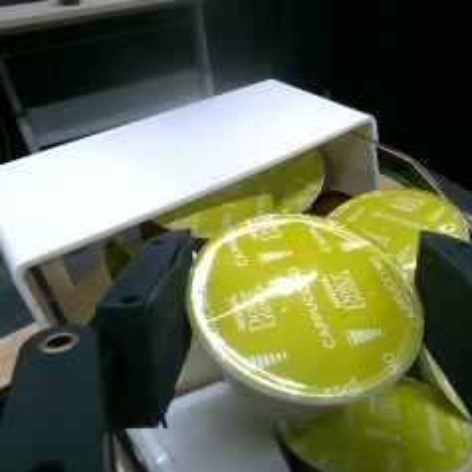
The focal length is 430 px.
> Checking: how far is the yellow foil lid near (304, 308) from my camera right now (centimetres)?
8.7 cm
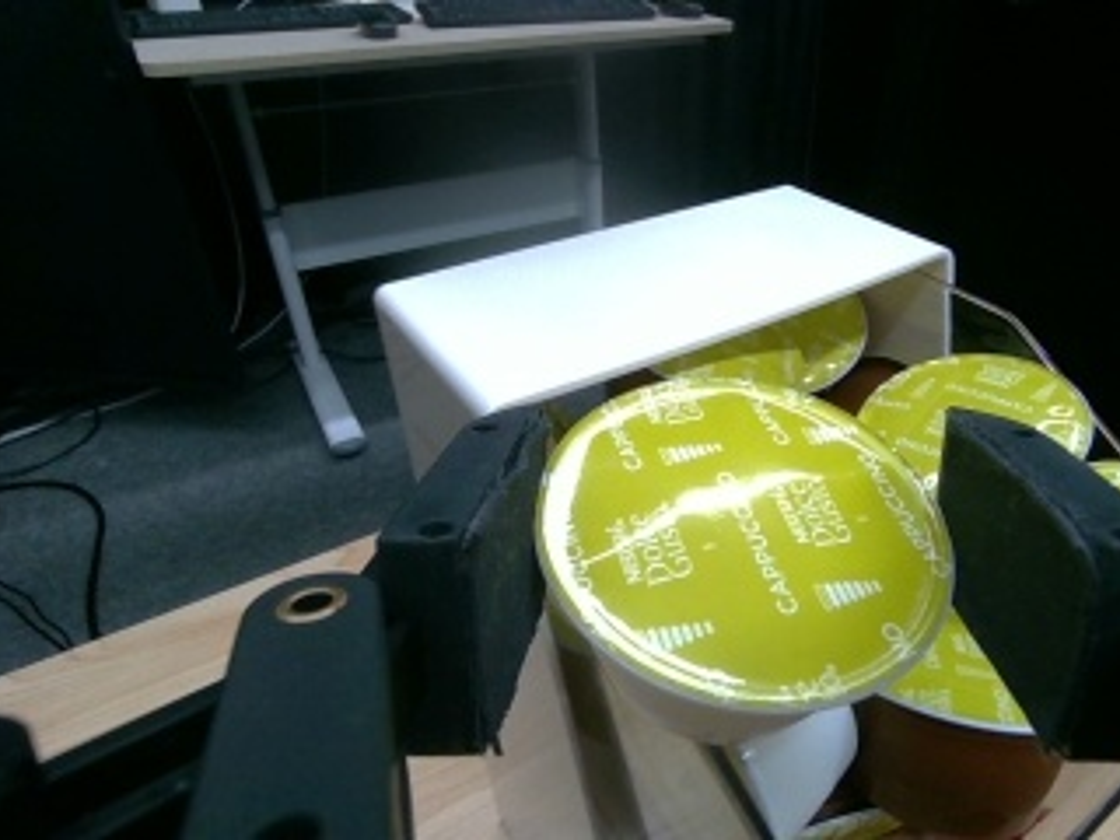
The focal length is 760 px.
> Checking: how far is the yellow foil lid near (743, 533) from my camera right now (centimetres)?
8.8 cm
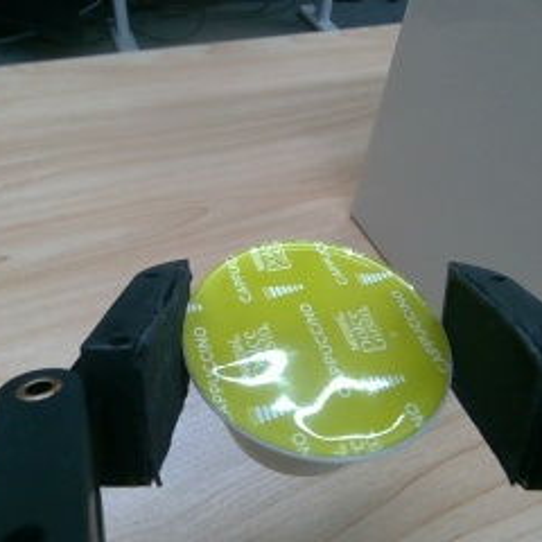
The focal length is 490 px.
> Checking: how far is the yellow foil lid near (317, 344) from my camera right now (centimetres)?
8.9 cm
